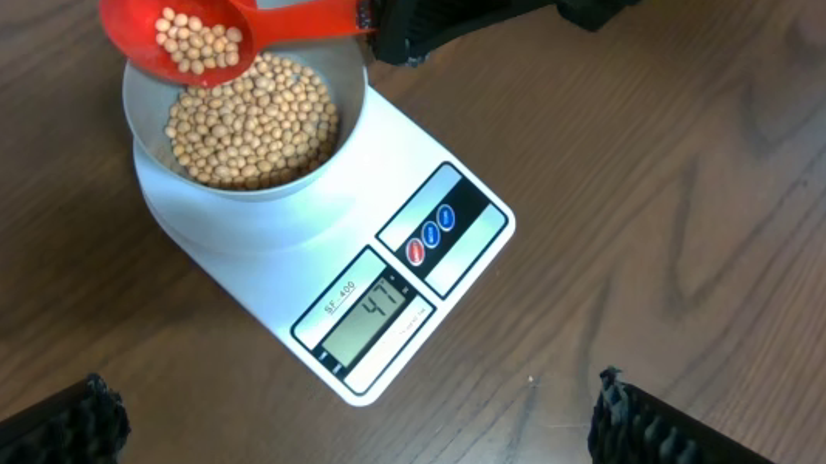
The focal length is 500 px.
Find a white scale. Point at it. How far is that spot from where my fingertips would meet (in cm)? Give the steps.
Where the fingertips would meet: pixel (354, 411), depth ≈ 9.5 cm
White scale: pixel (347, 259), depth ≈ 29.1 cm
Ahead = object depth - fingertip depth = 29.1 - 9.5 = 19.6 cm
Right of the fingertips ≈ -0.6 cm
Down from the fingertips ≈ -1.9 cm
Distance = sqrt(ahead^2 + right^2 + down^2) = sqrt(19.6^2 + (-0.6)^2 + (-1.9)^2) = 19.7 cm
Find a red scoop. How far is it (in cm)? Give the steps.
Location: (133, 2)
Opposite edges: (102, 20), (356, 20)
Span in pixels = 356 - 102 = 254 px
Real span ≈ 11.4 cm
Depth = focal length * real span / span in pixels = 500 * 11.4 / 254 = 22.4 cm
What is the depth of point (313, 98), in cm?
29.0
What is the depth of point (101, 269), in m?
0.30
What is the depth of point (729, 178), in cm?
34.8
